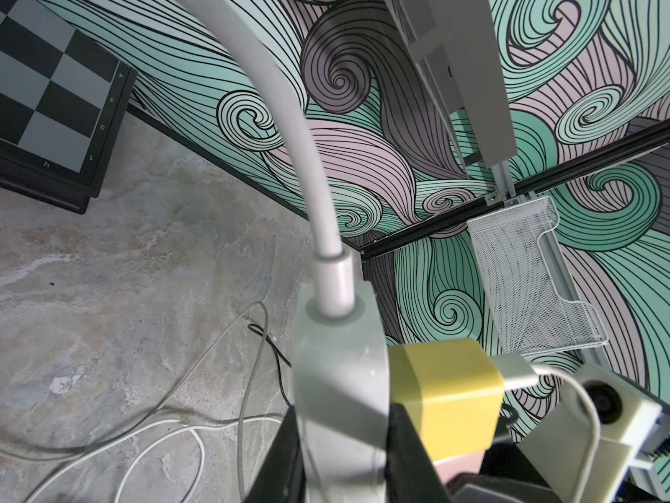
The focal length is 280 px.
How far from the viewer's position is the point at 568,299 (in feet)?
1.67

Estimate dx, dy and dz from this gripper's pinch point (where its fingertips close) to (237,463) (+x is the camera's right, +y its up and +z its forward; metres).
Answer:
(-0.121, -0.190, 0.248)

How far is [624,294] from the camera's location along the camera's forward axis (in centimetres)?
49.5

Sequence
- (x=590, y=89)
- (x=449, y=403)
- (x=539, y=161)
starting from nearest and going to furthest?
(x=449, y=403) → (x=590, y=89) → (x=539, y=161)

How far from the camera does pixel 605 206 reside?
54.6 cm

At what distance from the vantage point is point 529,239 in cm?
56.7

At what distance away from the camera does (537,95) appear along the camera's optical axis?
18.34 inches

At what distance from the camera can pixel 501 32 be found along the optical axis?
37.9cm

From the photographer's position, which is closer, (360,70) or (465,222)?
(360,70)

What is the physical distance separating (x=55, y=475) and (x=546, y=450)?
1.198ft

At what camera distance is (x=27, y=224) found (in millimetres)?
271

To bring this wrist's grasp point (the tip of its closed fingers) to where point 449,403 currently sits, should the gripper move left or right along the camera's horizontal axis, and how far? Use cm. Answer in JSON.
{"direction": "right", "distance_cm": 4.2}

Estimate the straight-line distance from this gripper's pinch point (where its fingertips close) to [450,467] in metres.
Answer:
0.07

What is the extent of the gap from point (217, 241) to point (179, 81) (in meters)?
0.21

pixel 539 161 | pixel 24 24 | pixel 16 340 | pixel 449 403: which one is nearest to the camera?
pixel 449 403

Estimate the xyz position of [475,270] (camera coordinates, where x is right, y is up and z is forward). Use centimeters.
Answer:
(33.0, -4.3, 65.3)

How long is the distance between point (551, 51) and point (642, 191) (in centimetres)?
33.3

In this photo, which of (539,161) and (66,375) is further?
(539,161)

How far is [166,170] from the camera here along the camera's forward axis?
40.1 centimetres

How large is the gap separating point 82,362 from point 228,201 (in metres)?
0.27

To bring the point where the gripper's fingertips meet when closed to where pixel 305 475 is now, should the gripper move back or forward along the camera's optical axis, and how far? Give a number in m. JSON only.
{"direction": "back", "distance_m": 0.021}

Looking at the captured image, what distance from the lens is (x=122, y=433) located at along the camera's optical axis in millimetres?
271

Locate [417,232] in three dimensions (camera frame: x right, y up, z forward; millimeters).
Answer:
(224, 46, 759)

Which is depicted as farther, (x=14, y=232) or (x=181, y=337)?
(x=181, y=337)

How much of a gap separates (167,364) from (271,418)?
161 mm

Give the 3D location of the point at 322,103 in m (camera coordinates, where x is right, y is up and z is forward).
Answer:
(-0.020, 0.217, 0.447)

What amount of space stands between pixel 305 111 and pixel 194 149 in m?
0.19
